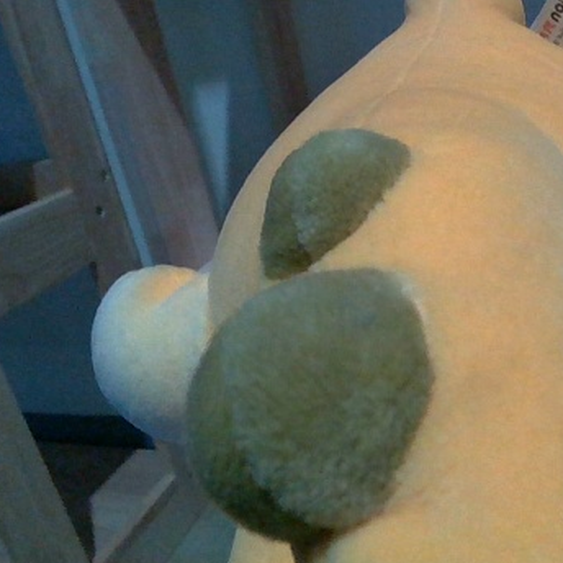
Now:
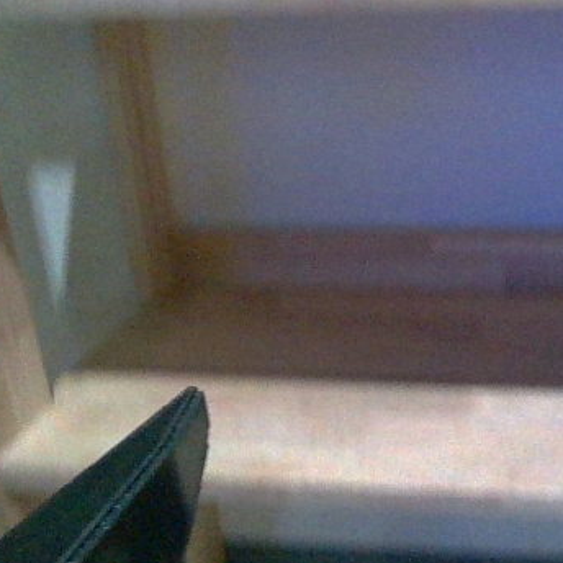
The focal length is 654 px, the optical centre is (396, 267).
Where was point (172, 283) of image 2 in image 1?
hidden
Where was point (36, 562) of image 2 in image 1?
on the gripper
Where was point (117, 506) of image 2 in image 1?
on the gripper
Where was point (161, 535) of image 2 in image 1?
on the gripper
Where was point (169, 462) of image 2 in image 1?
on the gripper
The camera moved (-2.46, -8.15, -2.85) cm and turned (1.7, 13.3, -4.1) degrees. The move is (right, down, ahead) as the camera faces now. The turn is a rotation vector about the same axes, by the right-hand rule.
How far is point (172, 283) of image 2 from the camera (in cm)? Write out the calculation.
Match in image 1: hidden, so can't triangulate
Estimated depth ≈ 64.7 cm
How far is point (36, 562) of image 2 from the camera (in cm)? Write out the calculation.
Match in image 1: it moves with the camera, so can't triangulate
Estimated depth ≈ 6.5 cm
